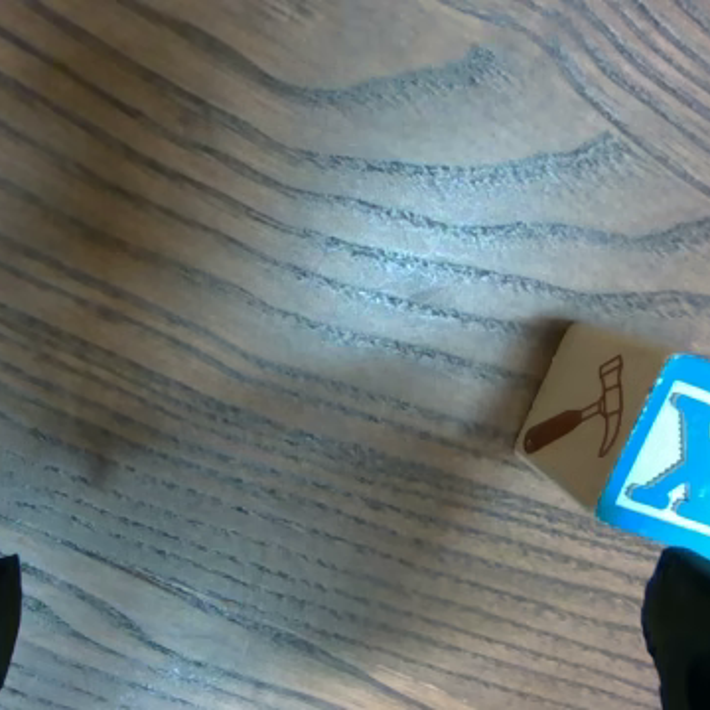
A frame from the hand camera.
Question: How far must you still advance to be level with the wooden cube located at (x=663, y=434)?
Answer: 1.8 cm

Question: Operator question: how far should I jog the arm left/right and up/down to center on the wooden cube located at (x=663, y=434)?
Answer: right by 5.9 cm and up by 1.5 cm

